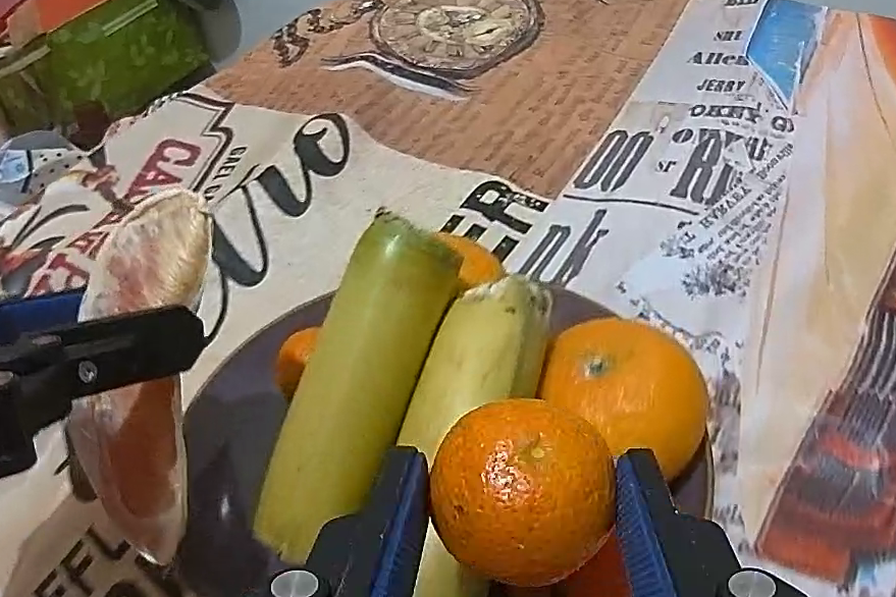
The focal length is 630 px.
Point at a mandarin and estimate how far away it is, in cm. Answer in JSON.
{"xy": [523, 491], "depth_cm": 10.5}
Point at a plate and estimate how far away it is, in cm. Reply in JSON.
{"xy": [227, 414], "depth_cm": 22.8}
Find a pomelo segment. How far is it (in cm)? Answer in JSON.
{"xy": [153, 262], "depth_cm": 15.7}
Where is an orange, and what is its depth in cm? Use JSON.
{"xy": [625, 389], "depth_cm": 18.8}
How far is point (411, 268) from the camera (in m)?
0.187
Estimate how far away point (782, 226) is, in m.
0.280
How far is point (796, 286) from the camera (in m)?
0.254
